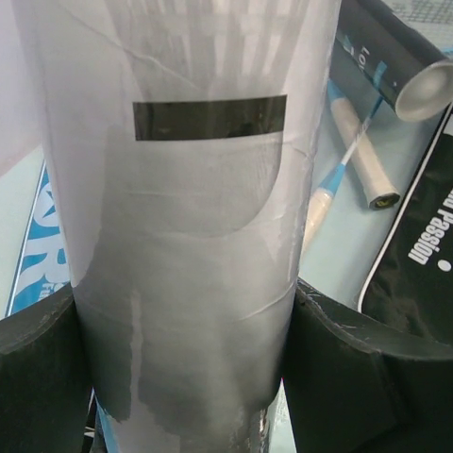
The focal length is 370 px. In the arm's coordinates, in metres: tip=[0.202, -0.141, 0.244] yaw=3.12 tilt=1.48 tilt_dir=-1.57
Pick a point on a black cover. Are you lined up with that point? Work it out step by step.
Black cover: at (429, 287)
Going straight down, the gripper lands at: (190, 273)
Error right in the image ≈ 0.144 m
Error up in the image ≈ 0.066 m, after correcting for the viewing angle (in raw pixels, the point is below the landing spot)
Image right, in the arm's axes = (cos(yaw), sin(yaw)) = (cos(3.12), sin(3.12)) = (-1.000, 0.022)
Image up, in the arm's axes = (-sin(yaw), cos(yaw)) = (-0.022, -1.000)
Move = error right * image right + error up * image up = 0.144 * (-1.000, 0.022) + 0.066 * (-0.022, -1.000) = (-0.145, -0.063) m
New position = tip + move = (0.202, -0.141) + (-0.145, -0.063) = (0.057, -0.204) m
Distance to move = sqrt((-0.145)^2 + (-0.063)^2) = 0.158 m
Lined up (within 0.02 m)? 0.158 >= 0.02, so no
